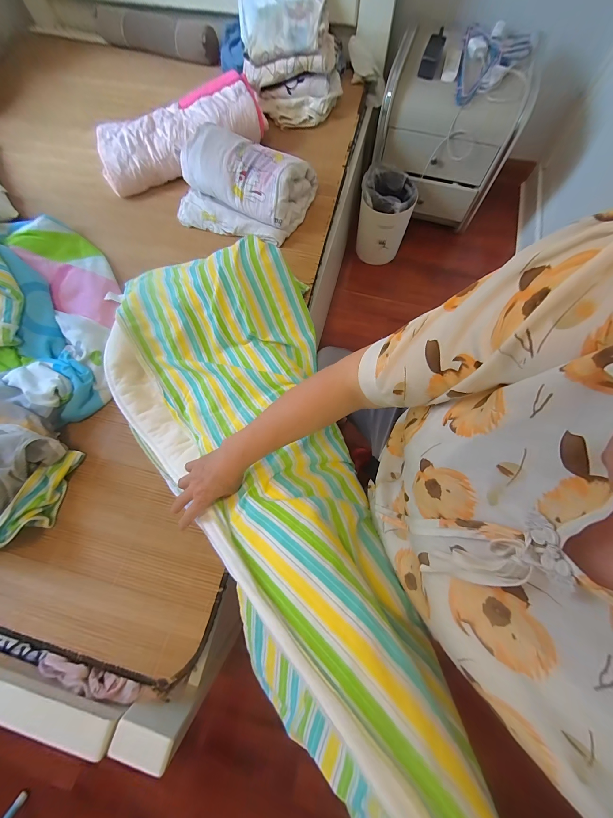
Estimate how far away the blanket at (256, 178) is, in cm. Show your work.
Edges: (180, 162), (315, 195)
Physical size ≈ 40.4 cm
Size in the image = sqrt((315 - 180)^2 + (195 - 162)^2) = 139 px
Focal length ≈ 280 px
Depth = focal length * physical size / size in the image = 280 * 40.4 / 139 = 81.4 cm
